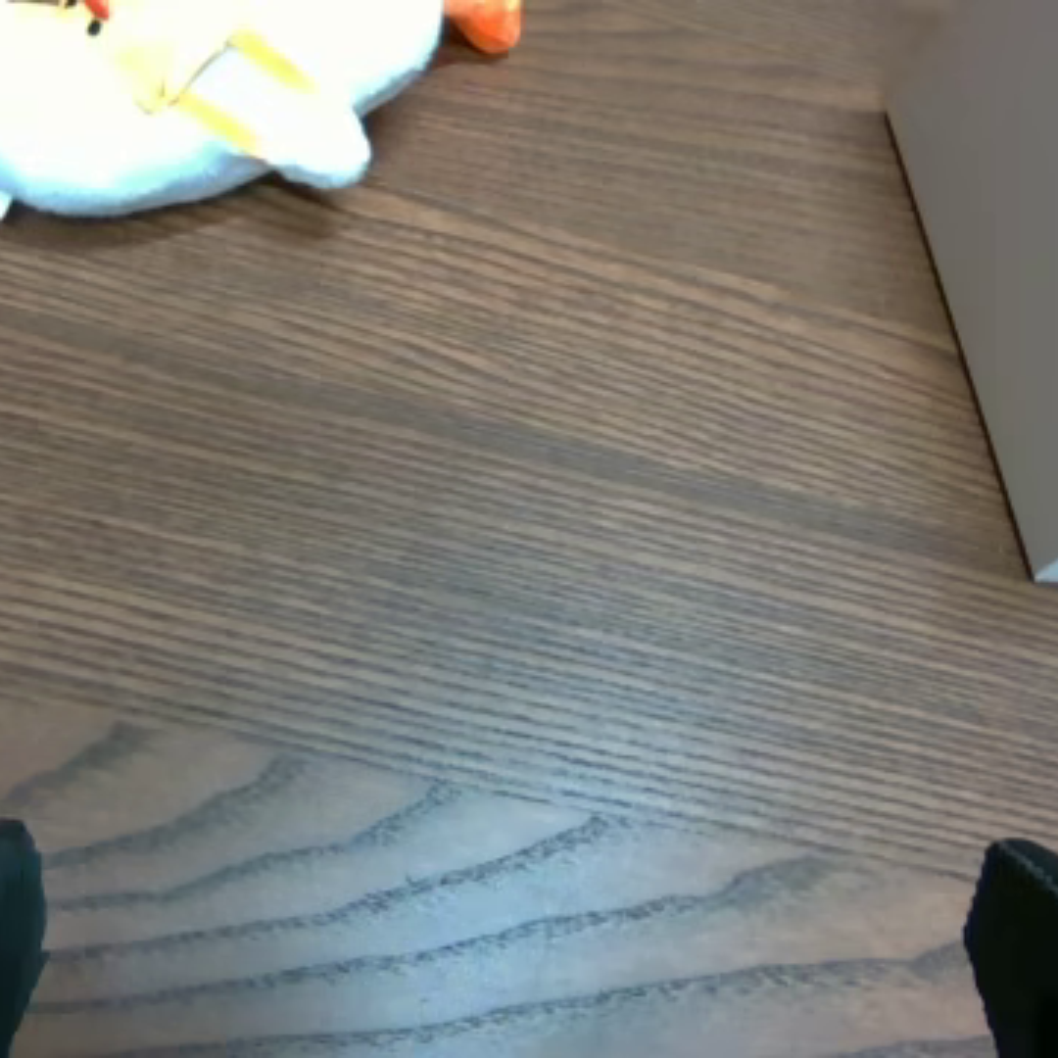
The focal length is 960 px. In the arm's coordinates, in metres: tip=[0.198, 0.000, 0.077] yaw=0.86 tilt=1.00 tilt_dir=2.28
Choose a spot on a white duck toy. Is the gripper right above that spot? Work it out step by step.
White duck toy: pixel (113, 104)
Spot straight below the gripper: (395, 961)
Error right in the picture ≈ -0.079 m
Error up in the picture ≈ 0.170 m
Picture right, in the arm's axes = (cos(yaw), sin(yaw)) = (cos(0.86), sin(0.86)) = (0.652, 0.758)
Picture up, in the arm's axes = (-sin(yaw), cos(yaw)) = (-0.758, 0.652)
Move = error right * picture right + error up * picture up = -0.079 * (0.652, 0.758) + 0.170 * (-0.758, 0.652) = (-0.180, 0.051) m
Goal = tip + move = (0.198, 0.000) + (-0.180, 0.051) = (0.018, 0.051) m
Length of the move = sqrt((-0.180)^2 + 0.051^2) = 0.187 m
Lined up (within 0.02 m)? 0.187 >= 0.02, so no
